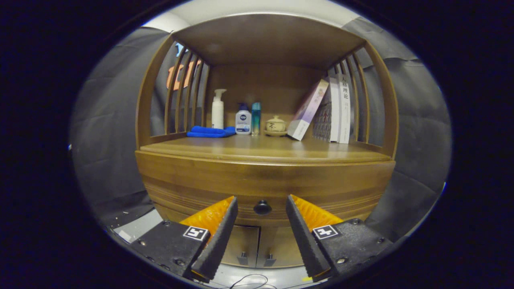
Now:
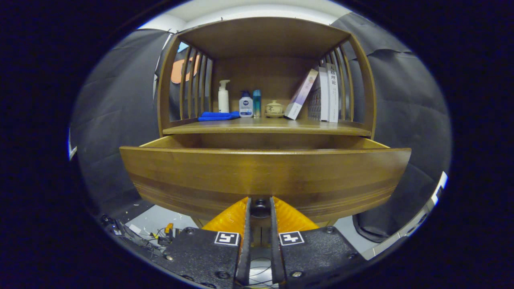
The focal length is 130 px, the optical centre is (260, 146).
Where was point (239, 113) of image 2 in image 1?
[235, 129]
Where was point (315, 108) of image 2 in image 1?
[323, 126]
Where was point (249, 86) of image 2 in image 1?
[249, 97]
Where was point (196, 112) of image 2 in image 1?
[185, 125]
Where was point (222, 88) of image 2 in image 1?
[217, 99]
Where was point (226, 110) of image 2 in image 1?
[220, 126]
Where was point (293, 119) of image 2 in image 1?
[298, 139]
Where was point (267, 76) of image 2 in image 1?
[269, 87]
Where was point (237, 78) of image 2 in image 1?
[235, 87]
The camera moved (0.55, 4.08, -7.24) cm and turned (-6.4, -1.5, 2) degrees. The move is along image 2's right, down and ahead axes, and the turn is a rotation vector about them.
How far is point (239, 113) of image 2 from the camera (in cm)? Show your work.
Match in image 1: (235, 129)
Lens distortion: too large to triangulate
Depth ~ 54.5 cm
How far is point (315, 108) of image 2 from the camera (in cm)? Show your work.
Match in image 1: (323, 126)
Lens distortion: too large to triangulate
Depth ~ 45.7 cm
